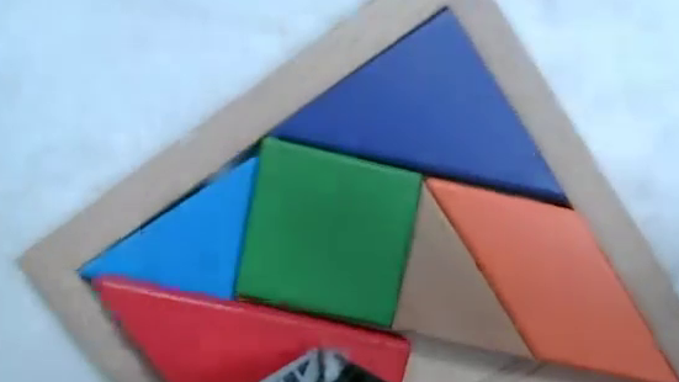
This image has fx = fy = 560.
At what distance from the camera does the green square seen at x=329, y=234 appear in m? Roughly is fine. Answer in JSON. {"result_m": 0.12}
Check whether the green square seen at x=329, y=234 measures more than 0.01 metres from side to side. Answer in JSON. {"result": true}
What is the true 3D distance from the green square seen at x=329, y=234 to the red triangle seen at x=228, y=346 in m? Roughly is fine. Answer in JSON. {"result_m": 0.03}
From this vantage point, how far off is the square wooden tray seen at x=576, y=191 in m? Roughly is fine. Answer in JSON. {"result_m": 0.12}
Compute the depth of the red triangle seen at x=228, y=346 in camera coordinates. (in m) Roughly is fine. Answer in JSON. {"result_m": 0.12}
